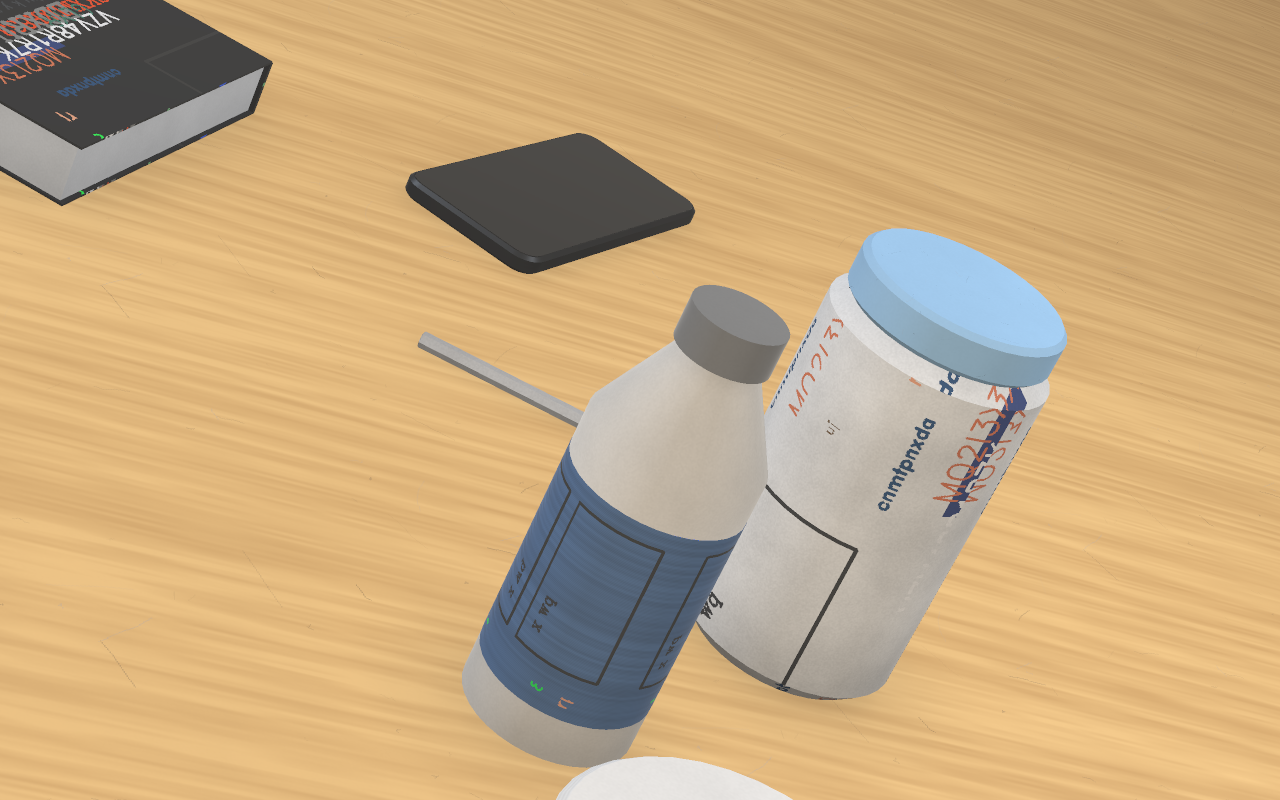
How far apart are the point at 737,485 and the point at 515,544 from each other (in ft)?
0.492

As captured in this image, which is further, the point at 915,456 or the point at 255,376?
the point at 255,376

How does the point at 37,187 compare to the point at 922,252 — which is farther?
the point at 37,187

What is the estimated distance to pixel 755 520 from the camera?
817mm

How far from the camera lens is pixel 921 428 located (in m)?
0.781

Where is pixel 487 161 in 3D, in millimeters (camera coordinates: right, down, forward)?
(-65, -101, 1079)

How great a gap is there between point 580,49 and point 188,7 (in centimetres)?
22.7

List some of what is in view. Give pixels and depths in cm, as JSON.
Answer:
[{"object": "bottle", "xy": [630, 538], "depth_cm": 71.3}]

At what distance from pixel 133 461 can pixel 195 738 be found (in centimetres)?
13.0

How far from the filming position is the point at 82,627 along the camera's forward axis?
0.712 meters

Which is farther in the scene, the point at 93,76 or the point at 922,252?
the point at 93,76

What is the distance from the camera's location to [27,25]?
3.174 feet

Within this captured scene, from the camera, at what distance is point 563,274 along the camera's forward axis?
1035 mm

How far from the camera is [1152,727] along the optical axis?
91.6 centimetres

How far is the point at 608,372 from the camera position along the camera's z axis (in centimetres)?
97.7

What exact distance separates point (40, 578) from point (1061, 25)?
3.561 feet

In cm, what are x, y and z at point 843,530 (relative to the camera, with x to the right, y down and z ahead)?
(6.4, 4.1, 79.9)

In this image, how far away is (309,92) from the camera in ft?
3.560
